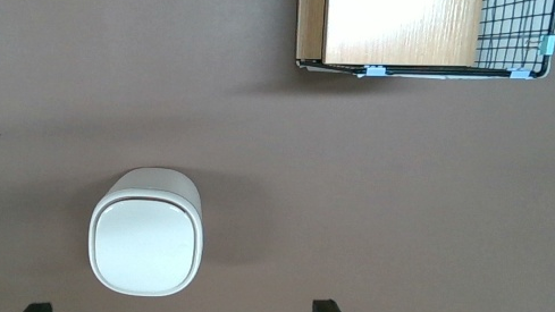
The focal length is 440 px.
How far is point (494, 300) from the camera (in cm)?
68.1
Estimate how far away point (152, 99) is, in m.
0.610
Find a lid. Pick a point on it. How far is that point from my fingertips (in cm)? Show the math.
Where the fingertips would meet: pixel (187, 297), depth ≈ 15.5 cm
Lid: pixel (145, 251), depth ≈ 51.2 cm
Forward = object depth - fingertip depth = 51.2 - 15.5 = 35.7 cm
Right of the fingertips ≈ -7.1 cm
Down from the fingertips ≈ 6.9 cm
Straight-line distance = √(forward² + right² + down²) = √(35.7² + (-7.1)² + 6.9²) = 37.0 cm
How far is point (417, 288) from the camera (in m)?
0.676
